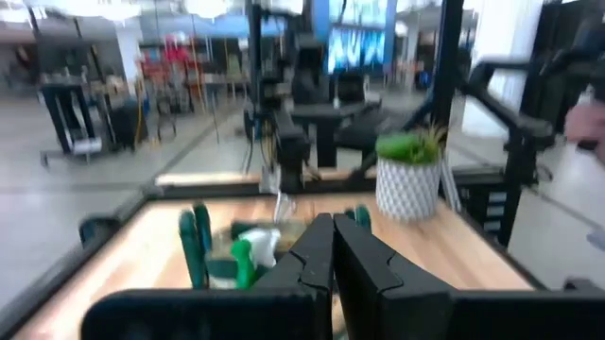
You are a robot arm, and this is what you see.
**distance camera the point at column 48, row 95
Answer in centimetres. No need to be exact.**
345

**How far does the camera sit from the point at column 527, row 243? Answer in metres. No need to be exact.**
1.84

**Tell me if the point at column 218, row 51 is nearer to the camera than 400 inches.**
yes

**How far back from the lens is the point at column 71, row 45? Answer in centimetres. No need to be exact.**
350

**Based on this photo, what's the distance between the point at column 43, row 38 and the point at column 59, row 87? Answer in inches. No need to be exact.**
20

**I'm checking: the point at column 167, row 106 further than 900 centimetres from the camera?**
no

